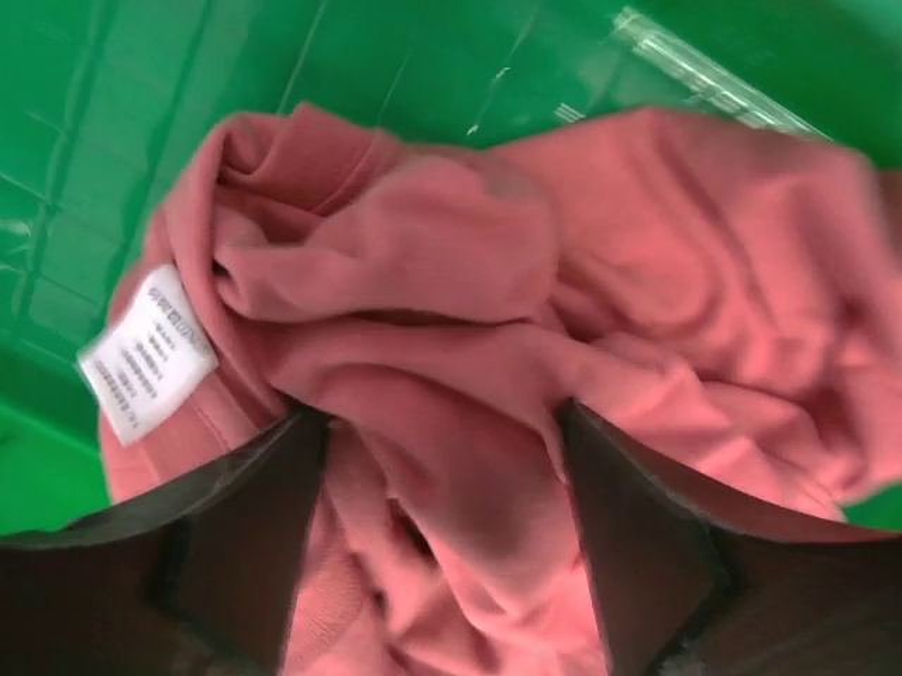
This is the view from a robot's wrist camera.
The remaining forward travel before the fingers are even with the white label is 0.007 meters.
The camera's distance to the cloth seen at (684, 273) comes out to 0.165 meters.
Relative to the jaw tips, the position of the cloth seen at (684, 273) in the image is higher.
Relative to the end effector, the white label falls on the left.
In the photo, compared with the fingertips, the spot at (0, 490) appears lower.
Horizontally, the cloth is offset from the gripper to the right.
